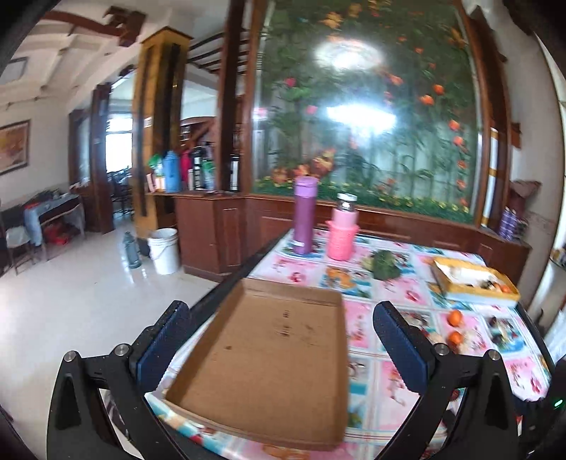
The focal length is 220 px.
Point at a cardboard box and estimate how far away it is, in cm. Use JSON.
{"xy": [264, 376], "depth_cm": 26.0}
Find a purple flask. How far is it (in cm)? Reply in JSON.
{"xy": [305, 185], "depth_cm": 57.7}
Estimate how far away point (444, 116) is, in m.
1.018
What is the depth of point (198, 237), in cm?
168.1
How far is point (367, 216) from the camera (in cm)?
136.8
